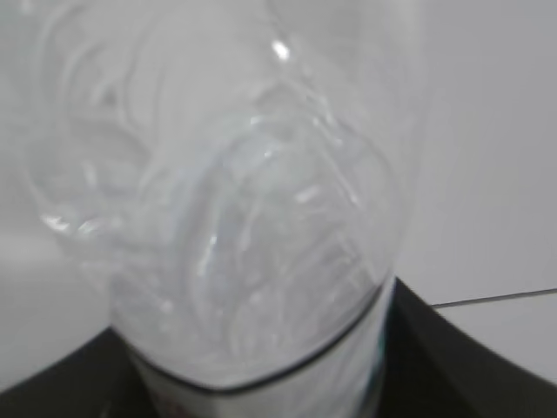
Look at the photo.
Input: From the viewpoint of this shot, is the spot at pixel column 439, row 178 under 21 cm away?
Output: Nope.
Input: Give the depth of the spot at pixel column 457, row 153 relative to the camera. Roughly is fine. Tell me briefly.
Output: It's roughly 32 cm from the lens.
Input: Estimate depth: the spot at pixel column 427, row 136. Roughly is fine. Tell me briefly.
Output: 32 cm, roughly.
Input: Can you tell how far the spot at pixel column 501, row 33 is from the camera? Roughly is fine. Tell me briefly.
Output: Depth: 30 cm.
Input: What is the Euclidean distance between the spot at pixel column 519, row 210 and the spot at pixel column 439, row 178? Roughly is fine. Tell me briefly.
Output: Straight line: 6 cm.
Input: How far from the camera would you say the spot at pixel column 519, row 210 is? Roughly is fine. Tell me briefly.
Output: Roughly 30 cm.
